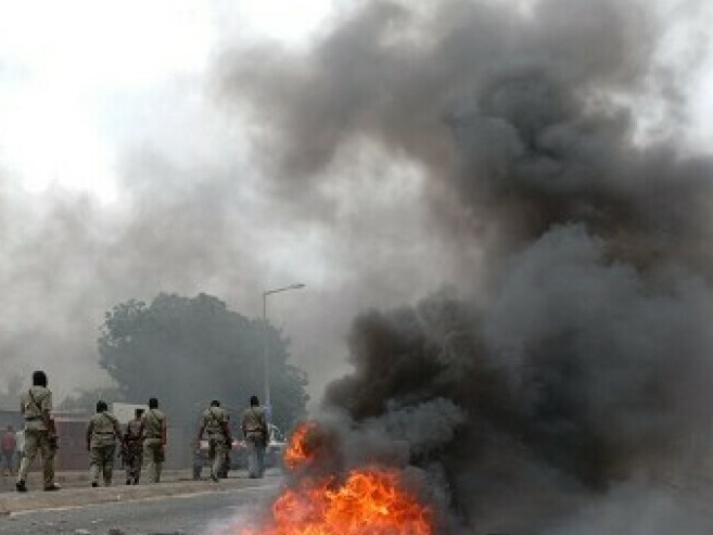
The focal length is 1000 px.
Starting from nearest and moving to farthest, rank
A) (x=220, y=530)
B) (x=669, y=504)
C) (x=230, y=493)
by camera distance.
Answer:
(x=220, y=530)
(x=669, y=504)
(x=230, y=493)

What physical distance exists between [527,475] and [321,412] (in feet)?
6.57

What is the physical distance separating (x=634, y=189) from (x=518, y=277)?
1.69 meters

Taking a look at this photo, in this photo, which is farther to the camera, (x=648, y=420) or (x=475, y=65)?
(x=475, y=65)

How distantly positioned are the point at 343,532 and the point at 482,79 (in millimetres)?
5514

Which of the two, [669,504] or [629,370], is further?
[669,504]

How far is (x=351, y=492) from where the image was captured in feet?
23.8

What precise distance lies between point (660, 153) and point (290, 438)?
511 cm

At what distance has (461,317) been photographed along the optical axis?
9005 millimetres

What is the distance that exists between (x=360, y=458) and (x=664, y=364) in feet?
10.9

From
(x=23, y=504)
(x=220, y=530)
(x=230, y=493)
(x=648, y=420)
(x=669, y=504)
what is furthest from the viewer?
(x=230, y=493)

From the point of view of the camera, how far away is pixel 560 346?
8.85 meters

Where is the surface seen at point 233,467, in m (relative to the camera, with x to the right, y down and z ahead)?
(-3.70, 6.03, 30.02)

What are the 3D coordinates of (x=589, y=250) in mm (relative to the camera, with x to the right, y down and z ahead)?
(2080, -154, 9127)

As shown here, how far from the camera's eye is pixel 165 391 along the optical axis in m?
62.1

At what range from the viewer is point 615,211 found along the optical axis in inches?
386

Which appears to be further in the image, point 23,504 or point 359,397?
point 23,504

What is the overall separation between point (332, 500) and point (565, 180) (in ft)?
13.7

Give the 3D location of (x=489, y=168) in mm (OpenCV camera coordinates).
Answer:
(1321, -980, 10091)

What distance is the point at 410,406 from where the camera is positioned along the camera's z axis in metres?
8.14

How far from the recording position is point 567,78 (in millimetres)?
10551

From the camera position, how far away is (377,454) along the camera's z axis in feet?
24.4

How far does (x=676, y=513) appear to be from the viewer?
439 inches
